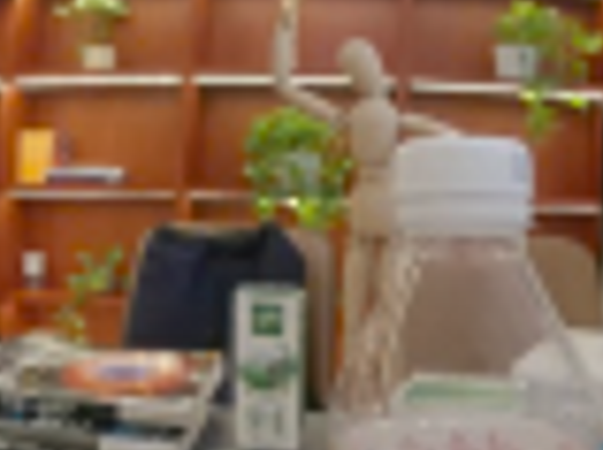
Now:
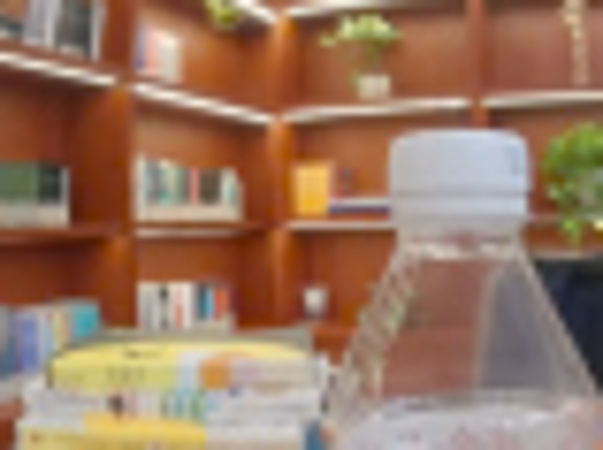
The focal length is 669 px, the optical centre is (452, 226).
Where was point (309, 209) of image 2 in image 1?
[30, 177]
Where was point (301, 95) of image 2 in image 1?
[33, 63]
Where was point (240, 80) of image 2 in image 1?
out of view
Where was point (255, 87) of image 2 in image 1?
out of view
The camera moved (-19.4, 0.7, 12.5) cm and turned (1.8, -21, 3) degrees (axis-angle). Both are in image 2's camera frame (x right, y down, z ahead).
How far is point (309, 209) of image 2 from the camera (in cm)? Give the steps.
Same point in image 1: (30, 177)
Lens distortion: too large to triangulate
Depth by eye ~ 252.9 cm
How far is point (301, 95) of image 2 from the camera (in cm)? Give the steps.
Same point in image 1: (33, 63)
Lens distortion: too large to triangulate
Depth by eye ~ 266.7 cm
